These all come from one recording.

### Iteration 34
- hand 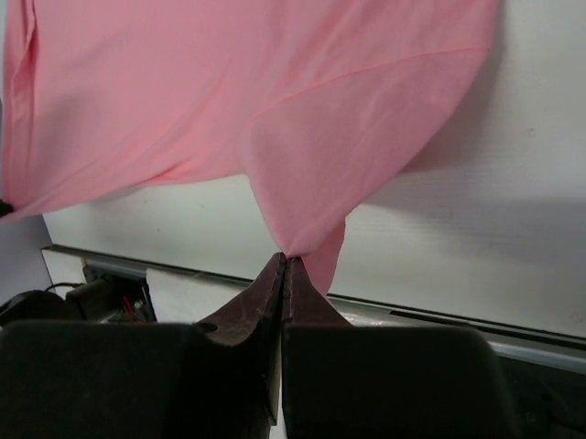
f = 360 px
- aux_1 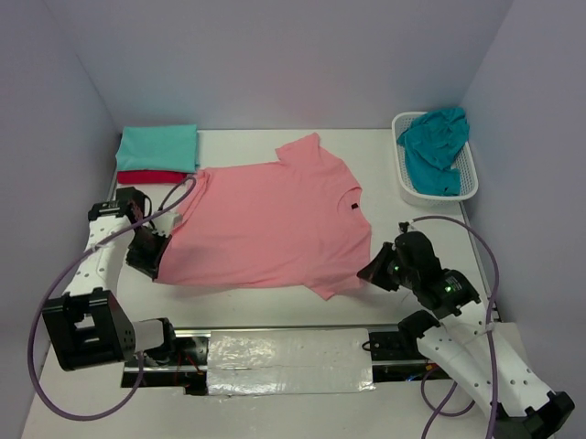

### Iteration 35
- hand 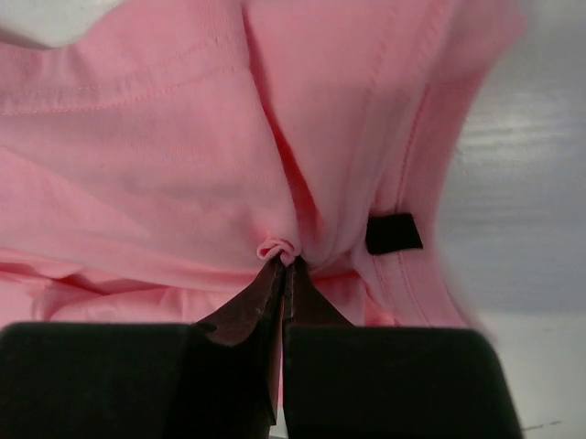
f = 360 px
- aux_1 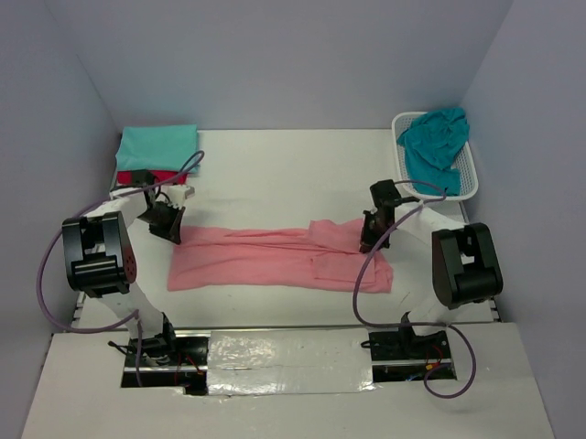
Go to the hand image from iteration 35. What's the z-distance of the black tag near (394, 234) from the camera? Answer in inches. 5.1
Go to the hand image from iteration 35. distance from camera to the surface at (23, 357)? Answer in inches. 1.3
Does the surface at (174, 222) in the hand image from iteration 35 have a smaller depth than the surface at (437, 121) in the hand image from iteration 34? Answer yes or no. Yes
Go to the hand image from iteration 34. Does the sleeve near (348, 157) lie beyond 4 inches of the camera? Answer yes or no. Yes
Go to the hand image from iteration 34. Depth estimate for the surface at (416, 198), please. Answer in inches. 9.3
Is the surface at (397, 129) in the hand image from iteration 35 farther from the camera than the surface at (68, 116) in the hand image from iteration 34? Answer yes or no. No
